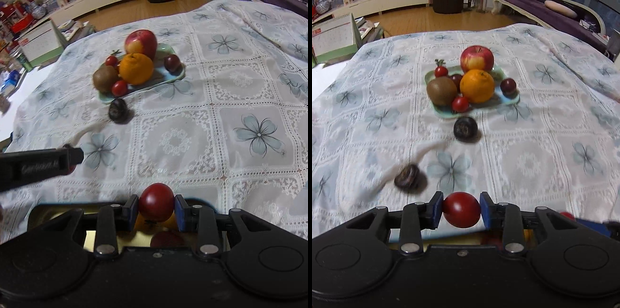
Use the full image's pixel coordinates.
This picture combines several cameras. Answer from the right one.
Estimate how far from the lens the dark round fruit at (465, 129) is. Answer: Close to 30.0 centimetres.
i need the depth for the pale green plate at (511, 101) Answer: I'd estimate 36.7 centimetres.
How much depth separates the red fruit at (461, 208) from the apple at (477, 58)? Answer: The gap is 19.7 centimetres.
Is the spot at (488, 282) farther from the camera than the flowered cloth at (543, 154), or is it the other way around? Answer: The flowered cloth at (543, 154) is further away.
